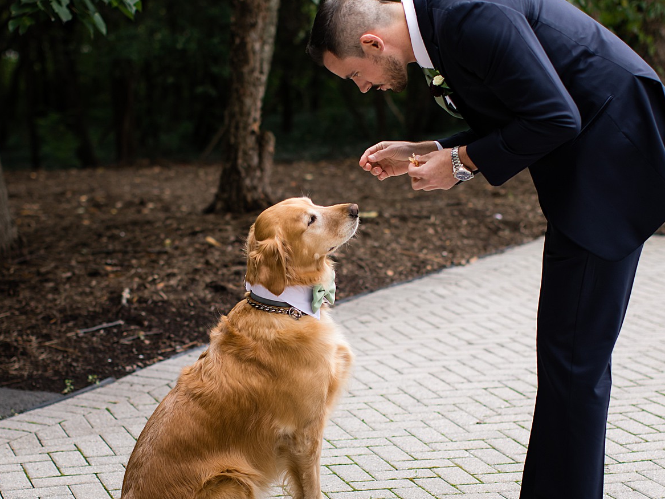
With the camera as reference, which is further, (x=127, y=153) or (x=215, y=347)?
(x=127, y=153)

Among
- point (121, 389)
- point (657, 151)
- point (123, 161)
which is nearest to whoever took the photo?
point (657, 151)

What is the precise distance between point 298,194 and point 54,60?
11282 mm

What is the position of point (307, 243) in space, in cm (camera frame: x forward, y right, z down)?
(329, -10, -2)

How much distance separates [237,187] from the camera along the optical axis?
9455mm

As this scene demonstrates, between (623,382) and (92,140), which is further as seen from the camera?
(92,140)

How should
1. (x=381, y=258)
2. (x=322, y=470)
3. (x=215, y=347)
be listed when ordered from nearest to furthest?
1. (x=215, y=347)
2. (x=322, y=470)
3. (x=381, y=258)

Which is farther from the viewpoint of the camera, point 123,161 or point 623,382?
point 123,161

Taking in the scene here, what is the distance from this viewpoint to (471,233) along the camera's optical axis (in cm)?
1002

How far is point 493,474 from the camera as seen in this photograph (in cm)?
418

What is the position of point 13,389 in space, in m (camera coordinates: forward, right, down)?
(5.34, -2.05, 0.90)

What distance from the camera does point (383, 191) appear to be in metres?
13.1

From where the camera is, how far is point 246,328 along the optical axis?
130 inches

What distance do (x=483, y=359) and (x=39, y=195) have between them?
8611mm

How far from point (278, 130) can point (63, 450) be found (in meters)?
18.5

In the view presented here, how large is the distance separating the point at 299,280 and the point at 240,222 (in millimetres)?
5904

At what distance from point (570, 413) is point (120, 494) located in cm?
206

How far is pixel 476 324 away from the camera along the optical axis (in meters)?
6.82

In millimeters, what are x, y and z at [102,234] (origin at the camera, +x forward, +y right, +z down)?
(9143, -2518, -162)

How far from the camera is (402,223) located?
1013 cm

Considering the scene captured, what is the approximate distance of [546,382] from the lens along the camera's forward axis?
3147mm

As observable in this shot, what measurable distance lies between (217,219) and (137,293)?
8.53 feet

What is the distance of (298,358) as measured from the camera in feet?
10.6
